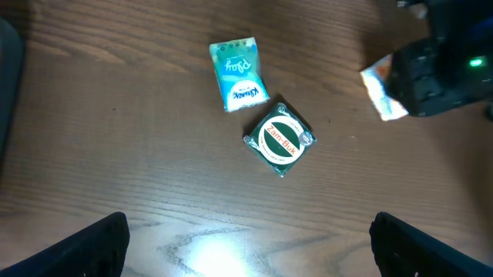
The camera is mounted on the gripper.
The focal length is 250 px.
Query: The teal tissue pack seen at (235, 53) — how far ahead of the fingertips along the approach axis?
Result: 8.5 in more.
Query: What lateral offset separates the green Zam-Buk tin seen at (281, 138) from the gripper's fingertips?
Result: Best guess: 1.5 in to the right.
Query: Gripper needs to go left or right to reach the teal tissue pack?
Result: I'm going with left.
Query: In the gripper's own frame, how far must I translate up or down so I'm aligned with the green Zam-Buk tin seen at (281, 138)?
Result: Move the gripper 2.2 in down.
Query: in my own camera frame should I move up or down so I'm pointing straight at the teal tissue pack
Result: The gripper should go up.
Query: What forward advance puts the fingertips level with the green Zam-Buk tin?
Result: 7.5 in more.
